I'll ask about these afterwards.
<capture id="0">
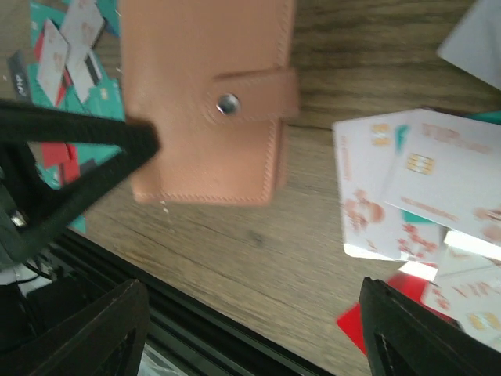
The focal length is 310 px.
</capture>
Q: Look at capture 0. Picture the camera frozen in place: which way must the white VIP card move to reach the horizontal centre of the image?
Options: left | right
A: right
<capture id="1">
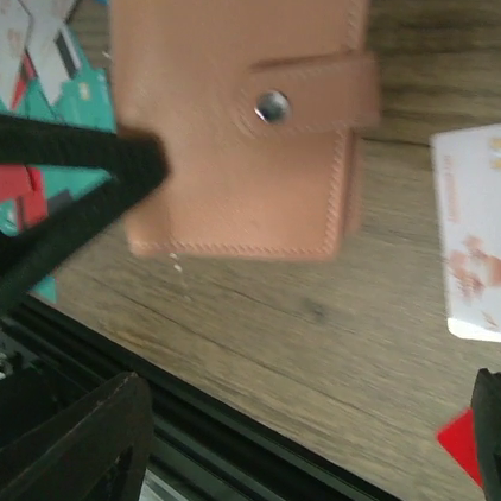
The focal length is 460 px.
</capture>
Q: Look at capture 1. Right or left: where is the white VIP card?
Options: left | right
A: left
